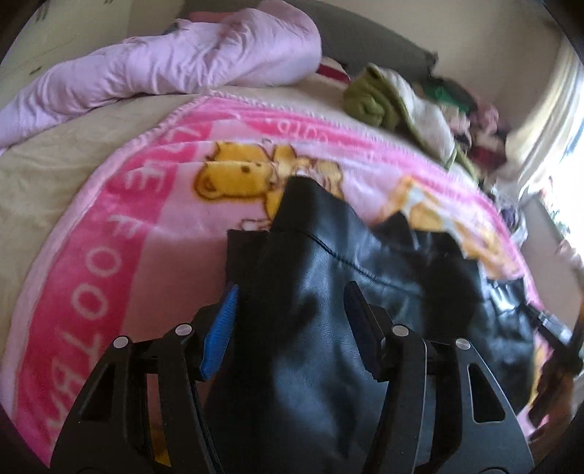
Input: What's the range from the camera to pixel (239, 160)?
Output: 286 mm
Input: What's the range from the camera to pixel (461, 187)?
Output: 575 mm
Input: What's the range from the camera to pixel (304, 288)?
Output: 125 mm
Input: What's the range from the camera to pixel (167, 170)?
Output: 233 mm
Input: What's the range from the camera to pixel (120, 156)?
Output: 226 mm
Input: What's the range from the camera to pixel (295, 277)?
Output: 127 mm
